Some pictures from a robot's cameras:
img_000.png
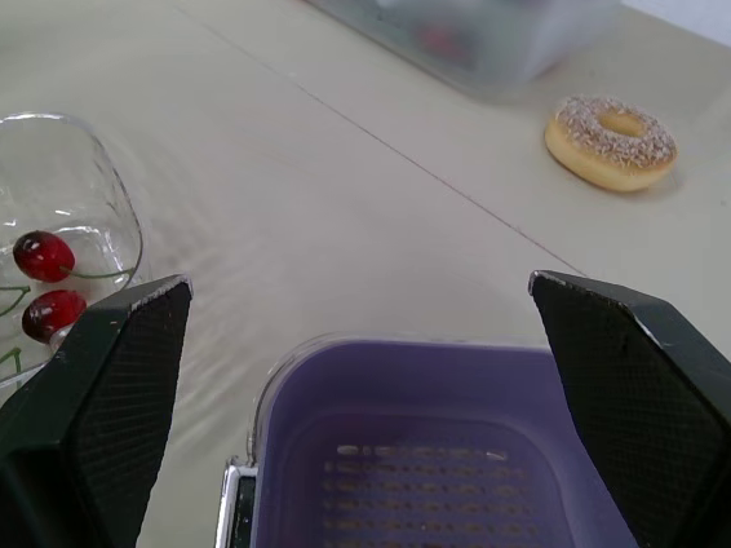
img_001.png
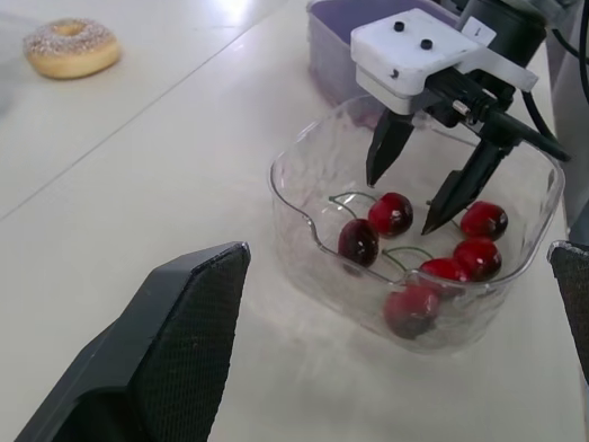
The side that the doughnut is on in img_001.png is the left.
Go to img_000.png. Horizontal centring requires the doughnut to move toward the left.
